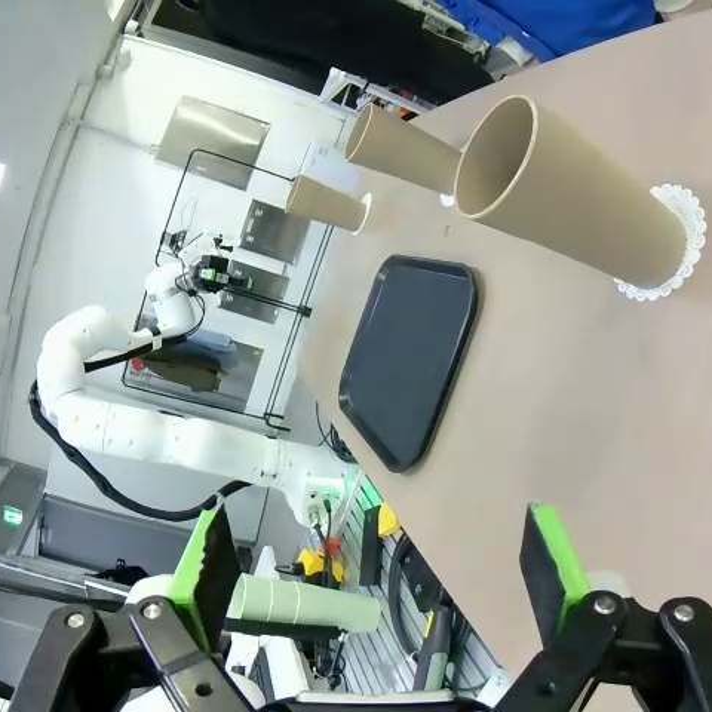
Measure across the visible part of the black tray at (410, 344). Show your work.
Actual size ≈ 26.2 cm
Edge pixels: (374, 450), (436, 262)
Size in the image = √((436 - 374)² + (450 - 262)²) = 198 px
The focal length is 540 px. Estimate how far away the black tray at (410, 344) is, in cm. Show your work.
Distance from the camera = focal length × actual size / size in the image = 540 × 26.2 / 198 = 71.5 cm
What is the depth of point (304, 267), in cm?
439.0
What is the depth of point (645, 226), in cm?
31.3
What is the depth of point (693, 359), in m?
0.311
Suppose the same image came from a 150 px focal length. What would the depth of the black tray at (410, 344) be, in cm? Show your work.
Distance from the camera = focal length × actual size / size in the image = 150 × 26.2 / 198 = 19.8 cm
